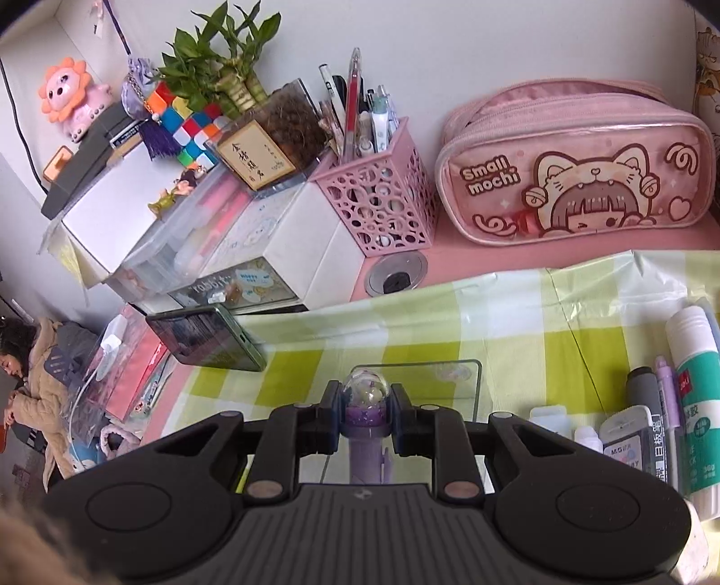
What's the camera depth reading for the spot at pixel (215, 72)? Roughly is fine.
198 millimetres
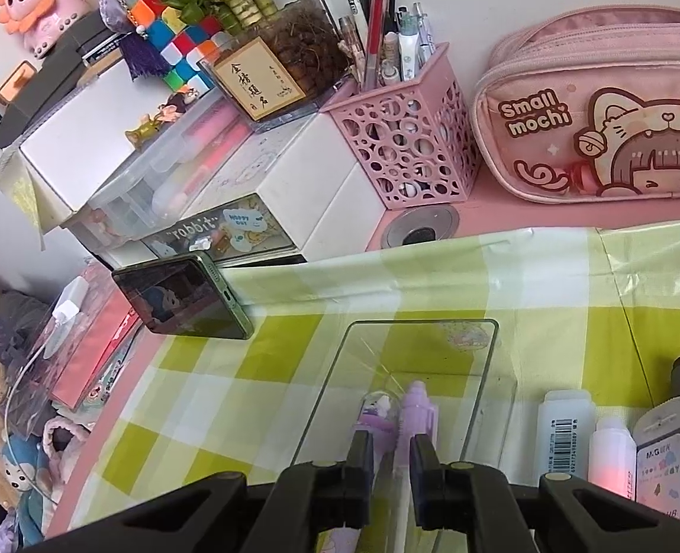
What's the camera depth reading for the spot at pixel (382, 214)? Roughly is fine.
333 millimetres
